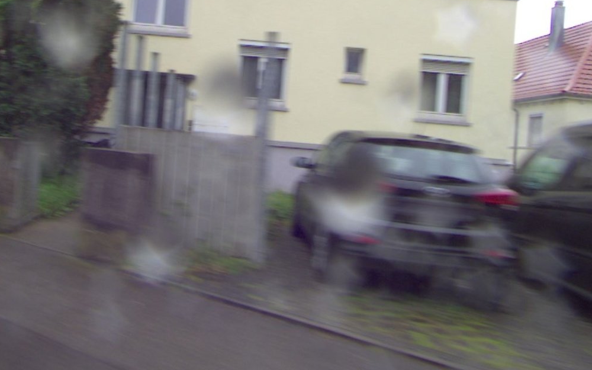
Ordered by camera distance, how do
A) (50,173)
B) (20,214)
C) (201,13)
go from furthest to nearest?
(201,13)
(50,173)
(20,214)

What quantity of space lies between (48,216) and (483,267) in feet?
17.5

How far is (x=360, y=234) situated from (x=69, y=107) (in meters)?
5.70

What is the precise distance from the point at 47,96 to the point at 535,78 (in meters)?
28.7

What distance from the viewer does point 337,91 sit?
43.1ft

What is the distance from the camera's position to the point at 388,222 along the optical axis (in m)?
5.12

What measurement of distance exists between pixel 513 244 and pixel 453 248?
515 mm

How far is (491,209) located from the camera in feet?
17.1

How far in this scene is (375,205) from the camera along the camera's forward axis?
509cm

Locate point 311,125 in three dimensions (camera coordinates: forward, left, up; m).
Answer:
(13.14, -0.33, 1.28)

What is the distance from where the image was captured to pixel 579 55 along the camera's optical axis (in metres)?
29.9

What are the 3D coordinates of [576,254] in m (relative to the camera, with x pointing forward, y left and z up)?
(5.49, -2.45, -0.58)

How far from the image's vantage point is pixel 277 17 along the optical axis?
42.4 ft

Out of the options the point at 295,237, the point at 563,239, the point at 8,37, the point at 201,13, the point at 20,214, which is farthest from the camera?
the point at 201,13

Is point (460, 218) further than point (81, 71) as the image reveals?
No

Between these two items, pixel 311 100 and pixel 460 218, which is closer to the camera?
pixel 460 218

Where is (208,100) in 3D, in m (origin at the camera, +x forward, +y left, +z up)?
(12.91, 1.96, 1.82)

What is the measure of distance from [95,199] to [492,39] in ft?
35.2

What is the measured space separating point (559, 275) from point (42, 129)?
7.08 metres

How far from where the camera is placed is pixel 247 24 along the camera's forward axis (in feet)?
42.1

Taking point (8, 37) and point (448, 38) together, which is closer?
point (8, 37)

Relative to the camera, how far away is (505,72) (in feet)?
44.2

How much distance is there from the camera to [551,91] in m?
28.1
